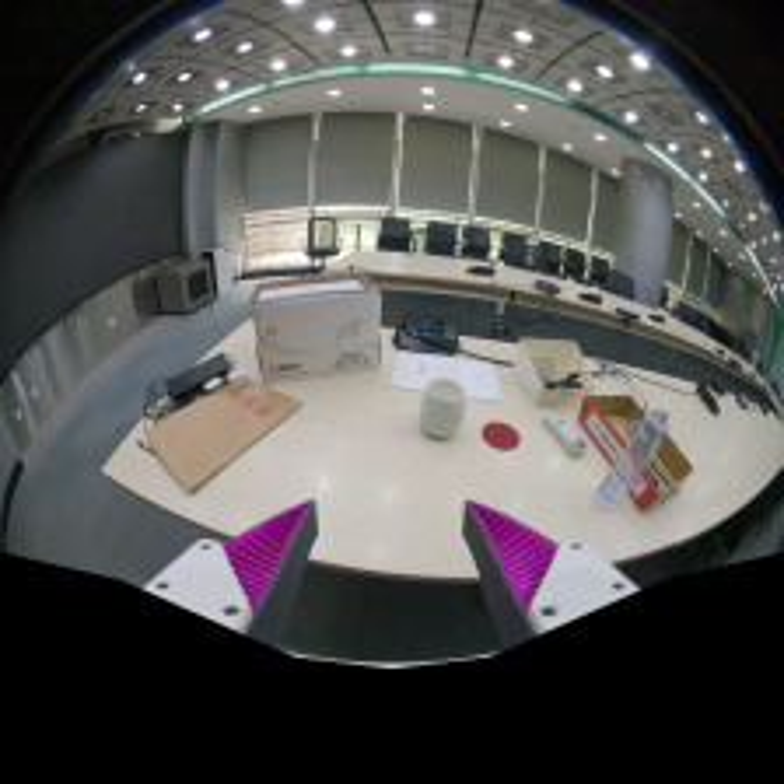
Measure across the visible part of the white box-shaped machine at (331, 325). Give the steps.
Actual size ≈ 30.3 cm
Edge pixels: (257, 335), (379, 319)
Size in the image = √((379 − 257)² + (335 − 319)²) = 123 px
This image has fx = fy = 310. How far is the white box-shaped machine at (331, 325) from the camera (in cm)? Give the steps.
Depth = focal length × actual size / size in the image = 310 × 30.3 / 123 = 76.4 cm
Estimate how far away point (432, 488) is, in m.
0.52
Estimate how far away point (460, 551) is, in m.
0.42
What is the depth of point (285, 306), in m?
0.65
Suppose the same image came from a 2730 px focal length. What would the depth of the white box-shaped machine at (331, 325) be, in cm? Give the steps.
Depth = focal length × actual size / size in the image = 2730 × 30.3 / 123 = 672.5 cm
